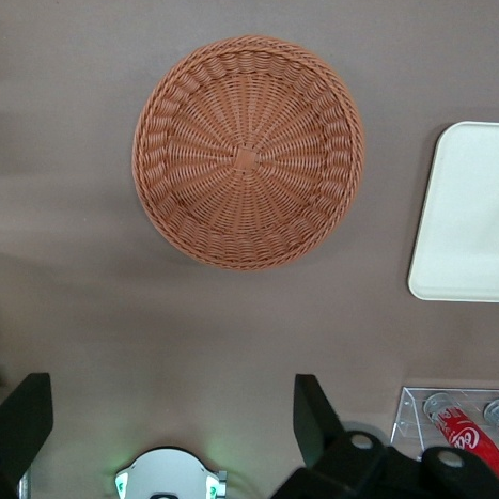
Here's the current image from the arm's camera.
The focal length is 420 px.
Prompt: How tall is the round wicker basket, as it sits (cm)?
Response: 5.9

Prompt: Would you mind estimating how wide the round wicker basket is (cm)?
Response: 29.0

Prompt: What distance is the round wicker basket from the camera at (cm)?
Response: 56.5

